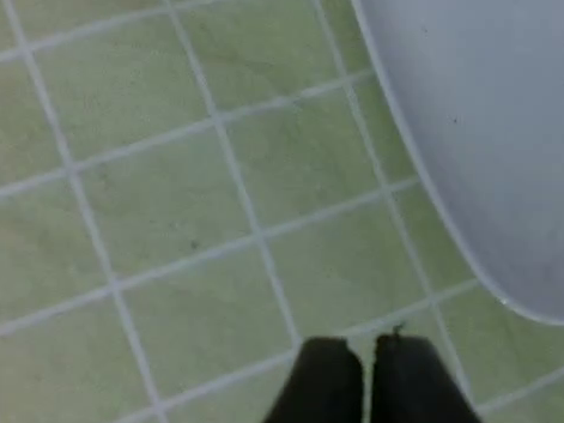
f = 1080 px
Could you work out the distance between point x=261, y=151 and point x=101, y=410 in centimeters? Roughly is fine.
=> About 9 centimeters.
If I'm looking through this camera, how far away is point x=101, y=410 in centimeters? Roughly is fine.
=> About 34 centimeters.
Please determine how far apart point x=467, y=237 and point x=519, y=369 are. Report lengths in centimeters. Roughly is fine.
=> About 5 centimeters.
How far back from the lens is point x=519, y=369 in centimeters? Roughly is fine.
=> About 37 centimeters.
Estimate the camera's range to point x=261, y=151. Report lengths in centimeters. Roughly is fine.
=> About 35 centimeters.
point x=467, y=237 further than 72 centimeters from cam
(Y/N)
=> N.
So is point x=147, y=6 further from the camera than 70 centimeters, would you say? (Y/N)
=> N.
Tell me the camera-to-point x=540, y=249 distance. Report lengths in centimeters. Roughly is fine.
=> About 37 centimeters.
